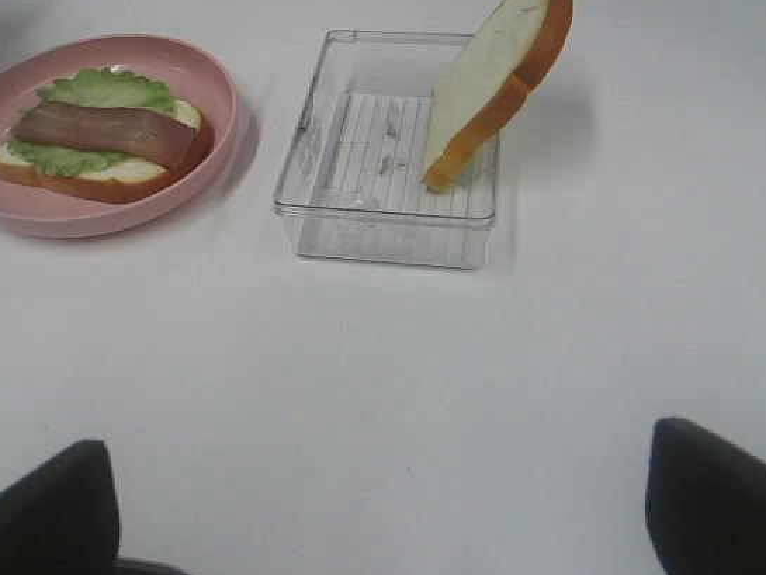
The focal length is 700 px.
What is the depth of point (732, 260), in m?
0.429
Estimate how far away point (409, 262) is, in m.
0.437
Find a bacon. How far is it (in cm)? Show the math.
Position in the image: (148, 134)
Edge pixels: (26, 114), (189, 145)
Size in pixels = √((189 - 26)² + (145 - 114)²) = 166 px
Real size ≈ 11.8 cm
Depth = focal length × real size / size in pixels = 700 × 11.8 / 166 = 49.8 cm
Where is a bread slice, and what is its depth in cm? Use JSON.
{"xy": [509, 54], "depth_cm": 41.8}
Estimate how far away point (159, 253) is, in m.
0.457
